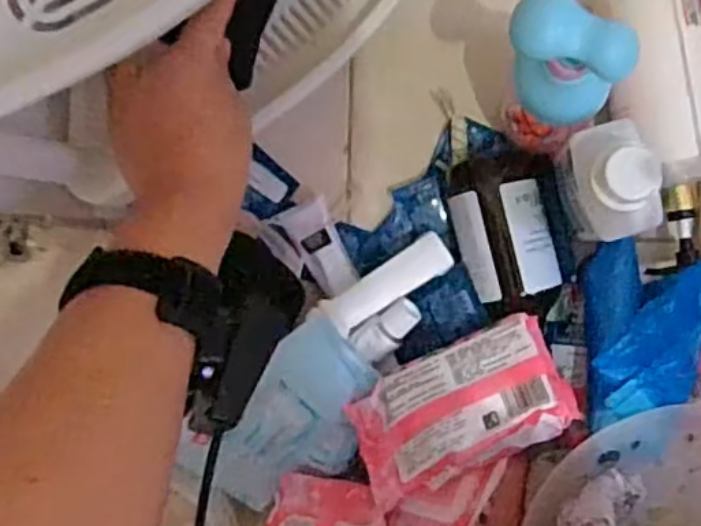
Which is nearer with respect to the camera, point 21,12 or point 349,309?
point 21,12

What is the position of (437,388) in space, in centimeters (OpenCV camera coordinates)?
(6.5, 9.0, 55.7)

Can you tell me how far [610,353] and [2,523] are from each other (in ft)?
1.286

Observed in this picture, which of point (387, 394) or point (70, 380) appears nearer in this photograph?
point (70, 380)

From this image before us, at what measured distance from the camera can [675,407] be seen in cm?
55.1

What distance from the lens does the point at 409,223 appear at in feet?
2.138

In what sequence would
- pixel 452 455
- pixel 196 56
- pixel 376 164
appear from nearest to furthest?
1. pixel 196 56
2. pixel 452 455
3. pixel 376 164

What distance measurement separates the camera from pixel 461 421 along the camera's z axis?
0.542 m

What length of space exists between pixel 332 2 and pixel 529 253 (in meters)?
0.248

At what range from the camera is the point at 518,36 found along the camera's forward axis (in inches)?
17.02

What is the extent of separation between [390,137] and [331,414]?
23.7cm

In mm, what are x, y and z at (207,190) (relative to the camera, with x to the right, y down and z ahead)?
(-72, -39, 434)

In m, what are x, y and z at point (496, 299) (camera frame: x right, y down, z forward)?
(0.113, 0.028, 0.579)

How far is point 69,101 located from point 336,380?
10.70 inches

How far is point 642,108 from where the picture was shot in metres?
0.564

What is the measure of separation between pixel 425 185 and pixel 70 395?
1.251 ft

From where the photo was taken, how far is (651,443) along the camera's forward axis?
55.4cm

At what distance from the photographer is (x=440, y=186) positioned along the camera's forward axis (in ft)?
2.100

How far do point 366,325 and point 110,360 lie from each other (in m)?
0.298

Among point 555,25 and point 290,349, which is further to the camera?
point 290,349

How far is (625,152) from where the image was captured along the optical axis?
0.420 meters

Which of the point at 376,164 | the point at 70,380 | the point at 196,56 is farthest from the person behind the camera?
the point at 376,164

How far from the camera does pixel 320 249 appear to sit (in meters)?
0.653
